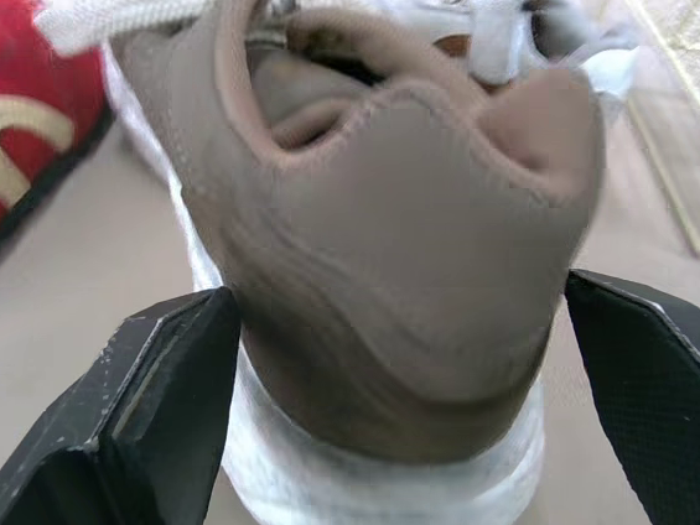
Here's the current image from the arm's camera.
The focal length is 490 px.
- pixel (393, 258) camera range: 6.6 cm
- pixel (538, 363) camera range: 8.8 cm
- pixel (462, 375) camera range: 7.5 cm
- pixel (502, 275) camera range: 6.8 cm
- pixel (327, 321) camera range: 7.5 cm
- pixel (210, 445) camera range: 7.8 cm
